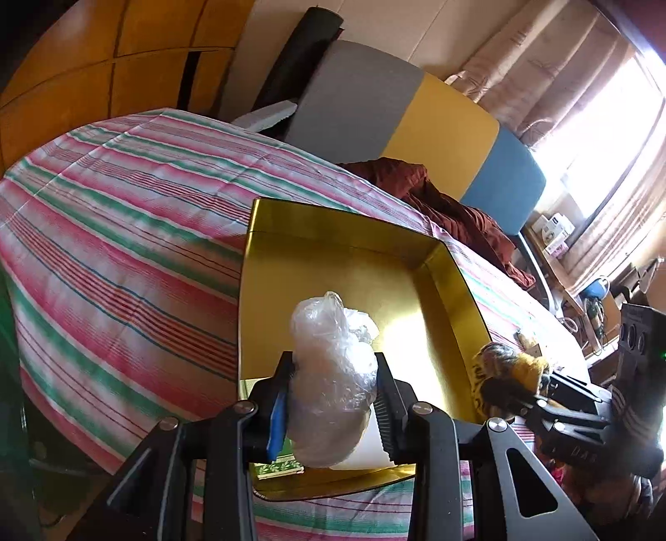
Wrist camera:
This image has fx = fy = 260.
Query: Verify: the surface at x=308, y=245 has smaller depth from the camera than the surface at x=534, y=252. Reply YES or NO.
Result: YES.
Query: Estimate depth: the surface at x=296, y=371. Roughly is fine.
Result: 0.10 m.
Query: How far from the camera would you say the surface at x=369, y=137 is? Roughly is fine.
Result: 0.85 m.
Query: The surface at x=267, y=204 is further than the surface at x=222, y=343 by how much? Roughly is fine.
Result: 0.06 m.
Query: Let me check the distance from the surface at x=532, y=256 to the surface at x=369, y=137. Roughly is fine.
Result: 0.89 m.
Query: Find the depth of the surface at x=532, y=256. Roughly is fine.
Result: 0.90 m.
